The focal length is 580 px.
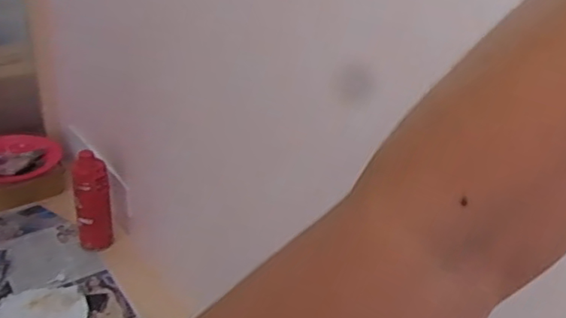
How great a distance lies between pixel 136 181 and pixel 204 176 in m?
0.164

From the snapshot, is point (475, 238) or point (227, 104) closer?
point (475, 238)

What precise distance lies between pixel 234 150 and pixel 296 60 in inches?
10.86

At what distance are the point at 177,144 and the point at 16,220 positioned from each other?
18.66 inches

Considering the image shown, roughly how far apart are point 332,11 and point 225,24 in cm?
26.4

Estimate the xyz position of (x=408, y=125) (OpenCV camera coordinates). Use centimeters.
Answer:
(4.2, -1.1, 19.7)

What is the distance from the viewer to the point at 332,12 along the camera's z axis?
1.424 meters

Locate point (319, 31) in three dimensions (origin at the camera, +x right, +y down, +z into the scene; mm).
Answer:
(89, -310, 1413)

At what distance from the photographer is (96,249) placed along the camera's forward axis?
4.619ft

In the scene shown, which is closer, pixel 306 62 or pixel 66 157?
pixel 306 62

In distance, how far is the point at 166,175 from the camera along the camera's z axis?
143.3 centimetres

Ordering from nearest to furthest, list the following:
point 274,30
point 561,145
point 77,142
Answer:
point 561,145 < point 274,30 < point 77,142

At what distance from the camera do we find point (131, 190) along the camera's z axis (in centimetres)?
143.3

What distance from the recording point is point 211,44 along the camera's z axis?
54.34 inches

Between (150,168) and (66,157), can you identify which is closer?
(150,168)

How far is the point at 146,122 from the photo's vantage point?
142.2 centimetres

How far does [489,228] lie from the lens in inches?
7.14

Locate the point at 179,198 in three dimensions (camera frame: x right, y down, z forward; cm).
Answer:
(-25.8, 9.9, 145.3)

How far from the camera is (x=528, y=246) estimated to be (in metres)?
0.191

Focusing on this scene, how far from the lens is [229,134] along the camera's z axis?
1469 millimetres

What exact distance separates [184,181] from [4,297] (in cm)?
47.1

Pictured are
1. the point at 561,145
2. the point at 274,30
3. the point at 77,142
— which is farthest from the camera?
the point at 77,142

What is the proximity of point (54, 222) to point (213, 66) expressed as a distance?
57.6 cm
